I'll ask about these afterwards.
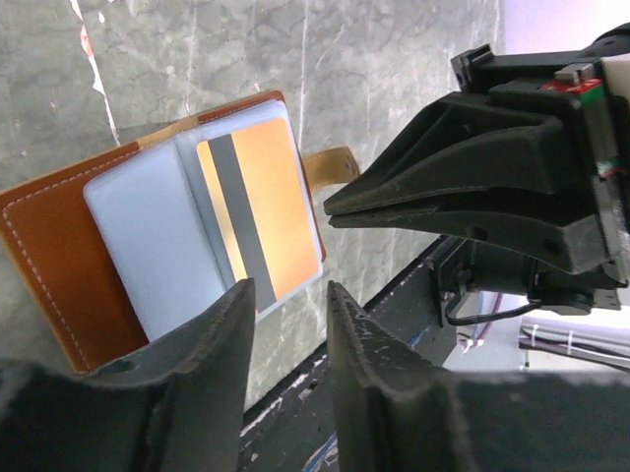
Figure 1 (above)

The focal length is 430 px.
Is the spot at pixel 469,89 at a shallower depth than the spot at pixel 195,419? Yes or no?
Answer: no
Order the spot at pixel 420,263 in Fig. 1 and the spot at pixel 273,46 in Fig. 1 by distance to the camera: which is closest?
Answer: the spot at pixel 273,46 in Fig. 1
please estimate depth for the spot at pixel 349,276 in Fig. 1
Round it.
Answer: 30 centimetres
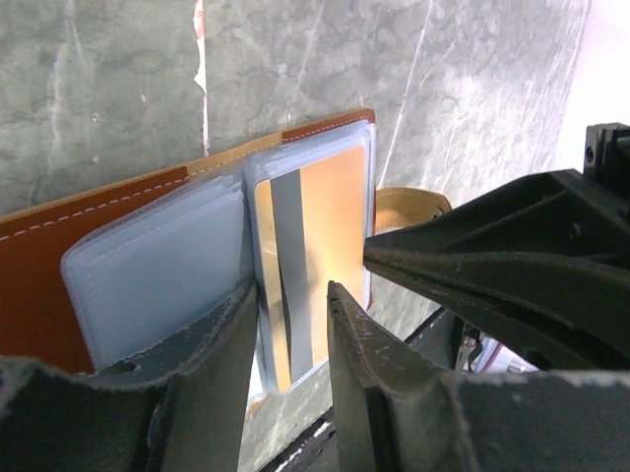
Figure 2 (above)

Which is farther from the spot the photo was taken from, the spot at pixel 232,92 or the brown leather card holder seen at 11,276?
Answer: the spot at pixel 232,92
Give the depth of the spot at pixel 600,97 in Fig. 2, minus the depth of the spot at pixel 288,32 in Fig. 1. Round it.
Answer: 35 centimetres
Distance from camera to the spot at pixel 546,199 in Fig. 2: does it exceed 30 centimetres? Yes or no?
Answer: no
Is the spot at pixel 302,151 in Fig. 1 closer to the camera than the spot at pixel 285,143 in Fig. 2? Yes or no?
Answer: no
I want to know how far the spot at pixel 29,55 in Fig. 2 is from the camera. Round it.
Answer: 9 centimetres
